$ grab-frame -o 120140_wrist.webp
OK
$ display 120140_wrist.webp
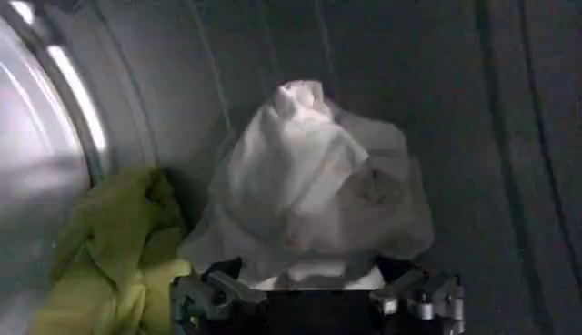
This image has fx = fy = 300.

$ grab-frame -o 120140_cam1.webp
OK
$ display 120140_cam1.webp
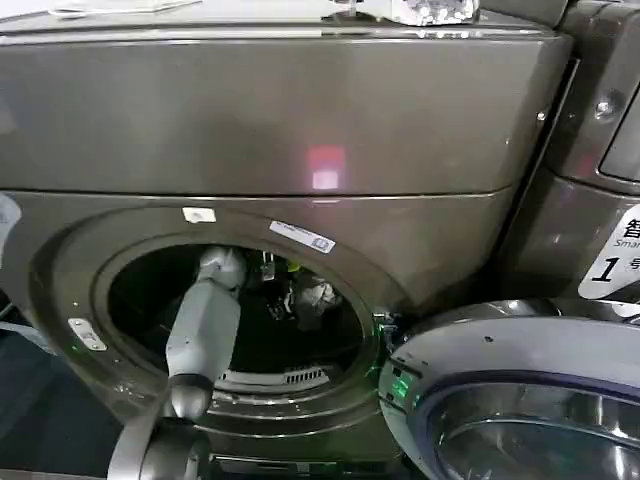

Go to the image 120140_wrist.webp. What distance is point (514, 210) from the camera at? 14.9 centimetres
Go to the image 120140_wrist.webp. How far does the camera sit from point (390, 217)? 15.2 centimetres
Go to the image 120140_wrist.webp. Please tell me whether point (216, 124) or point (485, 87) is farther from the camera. point (216, 124)
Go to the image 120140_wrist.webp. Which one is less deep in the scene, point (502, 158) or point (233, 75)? point (502, 158)
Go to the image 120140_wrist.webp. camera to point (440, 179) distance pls 15.6 centimetres
